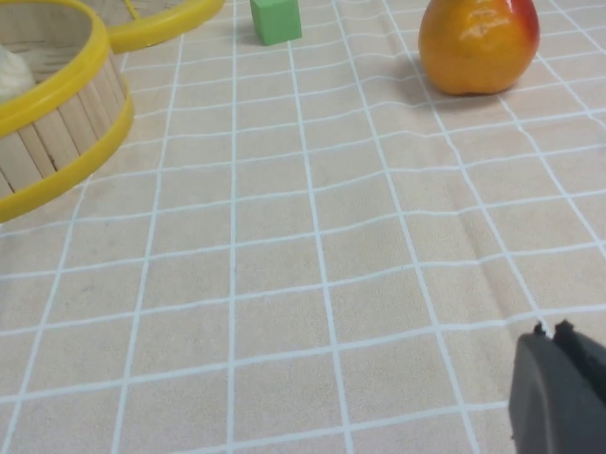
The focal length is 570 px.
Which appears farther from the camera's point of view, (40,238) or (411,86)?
(411,86)

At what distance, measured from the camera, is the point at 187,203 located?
13.93 inches

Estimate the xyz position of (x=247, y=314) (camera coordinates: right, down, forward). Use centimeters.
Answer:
(-2.8, 4.4, 28.3)

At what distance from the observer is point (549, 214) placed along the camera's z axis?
306mm

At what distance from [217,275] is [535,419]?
236mm

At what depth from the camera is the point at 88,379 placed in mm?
267

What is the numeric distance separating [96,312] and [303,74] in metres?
0.252

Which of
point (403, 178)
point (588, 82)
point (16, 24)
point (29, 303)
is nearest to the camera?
point (29, 303)

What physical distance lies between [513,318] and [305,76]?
267 mm

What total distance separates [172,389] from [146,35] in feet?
1.197

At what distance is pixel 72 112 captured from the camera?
0.363m

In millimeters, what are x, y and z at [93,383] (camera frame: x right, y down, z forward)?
(-96, 72, 266)

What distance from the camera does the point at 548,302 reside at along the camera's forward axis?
0.265 metres

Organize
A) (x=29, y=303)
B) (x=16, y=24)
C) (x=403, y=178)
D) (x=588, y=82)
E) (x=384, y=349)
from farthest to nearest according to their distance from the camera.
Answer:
(x=16, y=24), (x=588, y=82), (x=403, y=178), (x=29, y=303), (x=384, y=349)

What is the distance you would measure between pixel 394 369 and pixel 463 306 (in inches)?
1.89

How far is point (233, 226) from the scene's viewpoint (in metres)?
0.333

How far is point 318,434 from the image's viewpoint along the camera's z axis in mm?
233

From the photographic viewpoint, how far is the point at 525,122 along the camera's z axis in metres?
0.371

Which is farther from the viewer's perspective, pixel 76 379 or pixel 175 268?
pixel 175 268

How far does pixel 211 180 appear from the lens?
0.368 metres

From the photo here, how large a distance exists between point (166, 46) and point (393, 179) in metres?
0.281

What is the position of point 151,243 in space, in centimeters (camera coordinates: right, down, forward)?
(-8.7, 0.9, 33.1)

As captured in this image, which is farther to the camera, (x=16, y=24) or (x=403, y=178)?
(x=16, y=24)
